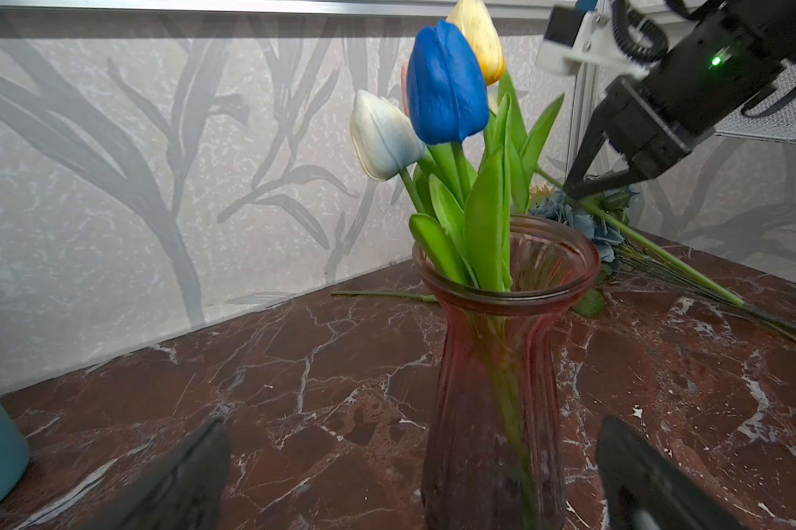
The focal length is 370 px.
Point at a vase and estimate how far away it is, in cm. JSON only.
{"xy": [493, 487], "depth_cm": 22.4}
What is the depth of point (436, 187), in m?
0.187
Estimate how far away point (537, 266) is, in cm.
23.4
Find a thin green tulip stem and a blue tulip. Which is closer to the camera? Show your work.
Thin green tulip stem: at (718, 289), depth ≈ 53.0 cm
Blue tulip: at (445, 78), depth ≈ 13.1 cm
Compare the depths: 13.1 < 53.0
Answer: blue tulip
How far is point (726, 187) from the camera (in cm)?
65.5
